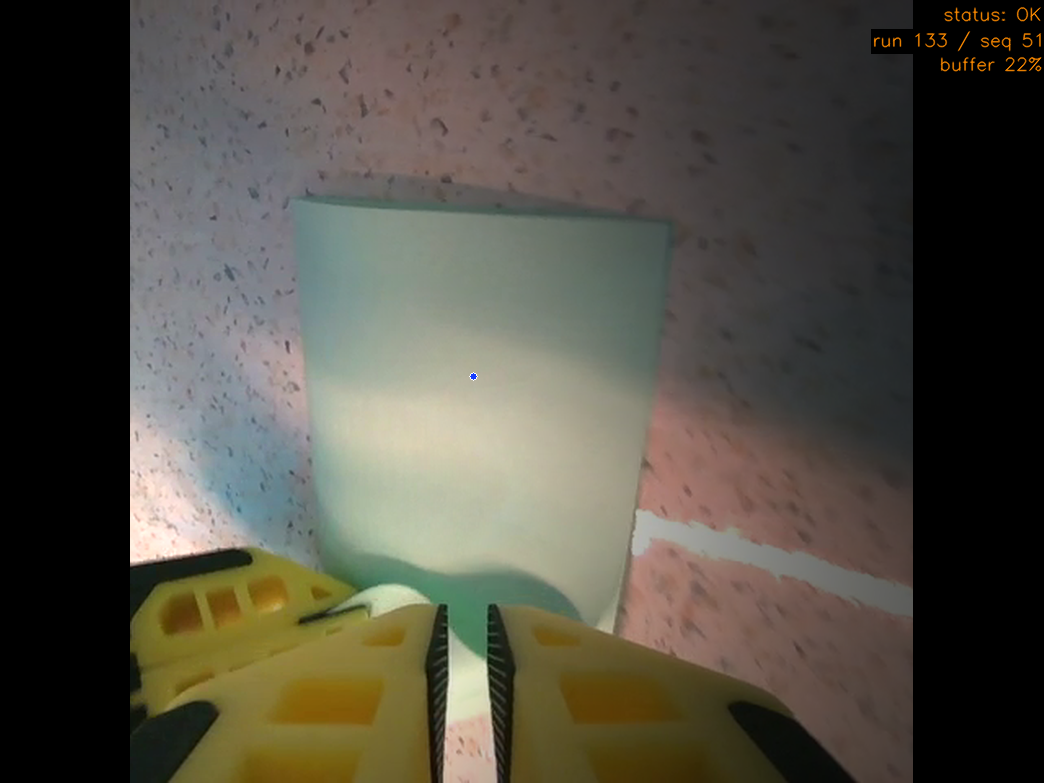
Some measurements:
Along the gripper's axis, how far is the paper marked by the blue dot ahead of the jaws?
roughly 6.6 cm

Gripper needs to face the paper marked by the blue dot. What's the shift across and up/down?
0.2 cm right, then 1.2 cm up

